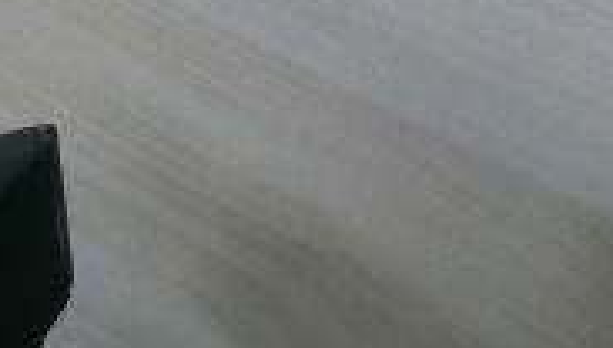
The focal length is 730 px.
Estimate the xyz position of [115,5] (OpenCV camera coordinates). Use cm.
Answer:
(-3.6, -3.2, 13.5)

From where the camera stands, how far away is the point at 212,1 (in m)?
0.132

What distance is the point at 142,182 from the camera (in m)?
0.128

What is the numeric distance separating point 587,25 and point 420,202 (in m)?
0.042

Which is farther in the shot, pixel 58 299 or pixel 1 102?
pixel 1 102

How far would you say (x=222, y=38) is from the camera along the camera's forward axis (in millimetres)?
131

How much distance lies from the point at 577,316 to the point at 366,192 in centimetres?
3.8

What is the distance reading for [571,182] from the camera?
0.117 meters

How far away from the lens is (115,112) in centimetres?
13.1

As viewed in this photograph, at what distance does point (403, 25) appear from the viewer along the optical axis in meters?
0.126

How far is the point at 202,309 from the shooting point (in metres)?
0.123

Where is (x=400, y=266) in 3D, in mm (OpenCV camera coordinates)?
(15, 15, 119)

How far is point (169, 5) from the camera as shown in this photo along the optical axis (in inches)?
5.26

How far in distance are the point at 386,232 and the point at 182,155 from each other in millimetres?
38

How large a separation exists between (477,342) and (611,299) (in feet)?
0.071

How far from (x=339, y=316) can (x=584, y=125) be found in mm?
51

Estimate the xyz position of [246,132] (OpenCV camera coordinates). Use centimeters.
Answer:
(-1.0, -0.7, 12.7)

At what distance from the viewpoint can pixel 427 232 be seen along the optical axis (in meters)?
0.119

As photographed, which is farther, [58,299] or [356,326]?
[356,326]

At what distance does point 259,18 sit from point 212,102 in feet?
0.057

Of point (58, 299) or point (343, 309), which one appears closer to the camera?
point (58, 299)
